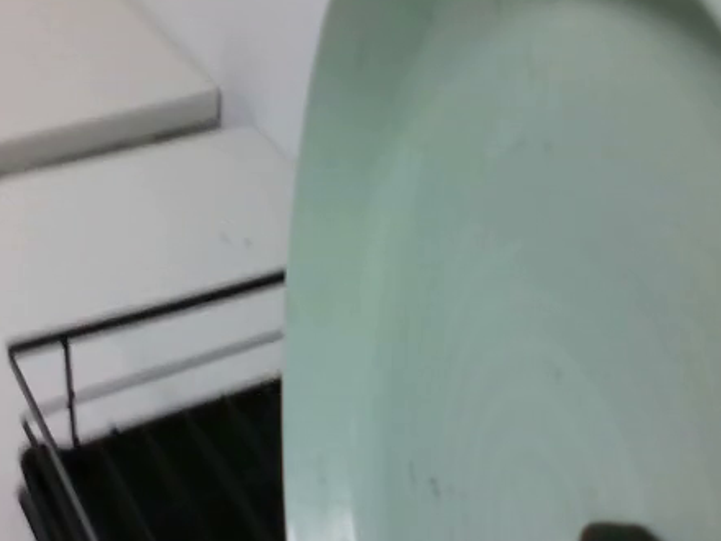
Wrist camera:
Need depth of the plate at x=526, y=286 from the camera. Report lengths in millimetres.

Maybe 160 millimetres.

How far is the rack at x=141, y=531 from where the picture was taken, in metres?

Depth: 0.529 metres.

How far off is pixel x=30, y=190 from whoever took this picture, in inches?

29.9 inches, roughly.

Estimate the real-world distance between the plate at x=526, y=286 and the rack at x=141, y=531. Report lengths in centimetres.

About 42.1 centimetres.

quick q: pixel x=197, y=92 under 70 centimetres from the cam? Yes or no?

no

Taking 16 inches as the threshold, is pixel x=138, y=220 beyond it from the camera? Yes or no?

yes

